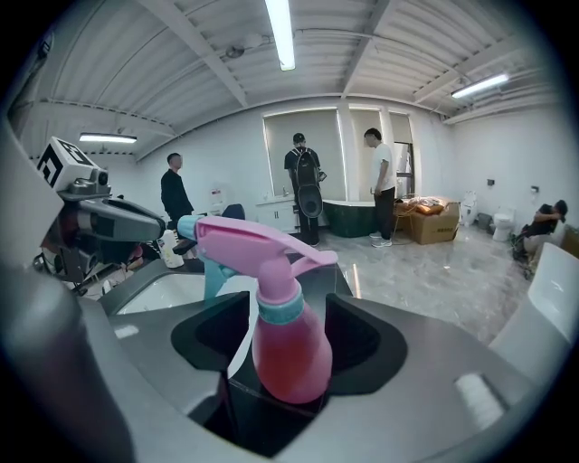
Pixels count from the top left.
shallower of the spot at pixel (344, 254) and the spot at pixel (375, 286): the spot at pixel (375, 286)
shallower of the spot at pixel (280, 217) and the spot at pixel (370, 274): the spot at pixel (370, 274)
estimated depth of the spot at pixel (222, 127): 233 cm
